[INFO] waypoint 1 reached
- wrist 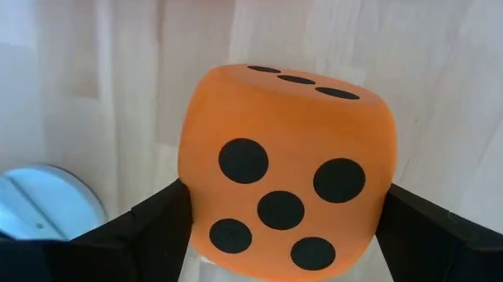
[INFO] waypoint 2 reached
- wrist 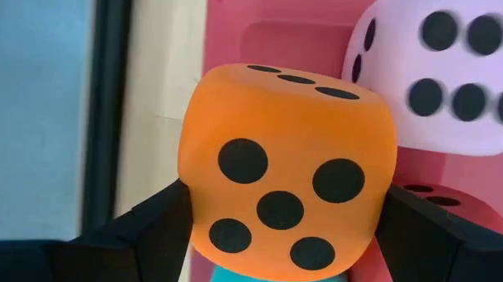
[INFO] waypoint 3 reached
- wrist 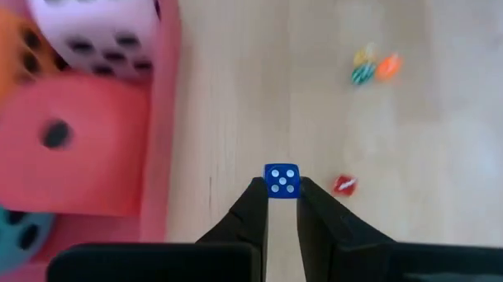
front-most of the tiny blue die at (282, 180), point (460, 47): the tiny blue die at (282, 180)
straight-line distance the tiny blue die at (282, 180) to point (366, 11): 24.0 centimetres
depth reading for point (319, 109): 23.4 centimetres
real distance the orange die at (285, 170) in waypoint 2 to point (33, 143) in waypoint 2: 24.3 centimetres
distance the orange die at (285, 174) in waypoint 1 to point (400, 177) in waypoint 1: 13.5 centimetres
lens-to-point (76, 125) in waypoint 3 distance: 13.6 centimetres
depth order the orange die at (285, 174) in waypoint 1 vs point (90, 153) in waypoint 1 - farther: point (90, 153) in waypoint 1
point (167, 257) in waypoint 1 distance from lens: 7.7 centimetres
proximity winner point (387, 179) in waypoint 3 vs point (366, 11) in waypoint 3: point (387, 179) in waypoint 3
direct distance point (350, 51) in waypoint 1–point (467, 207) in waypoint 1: 14.0 centimetres
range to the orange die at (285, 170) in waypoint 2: 8.6 centimetres
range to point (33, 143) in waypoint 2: 22.6 centimetres
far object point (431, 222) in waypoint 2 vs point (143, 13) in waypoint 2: point (143, 13) in waypoint 2
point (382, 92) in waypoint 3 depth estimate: 24.0 centimetres
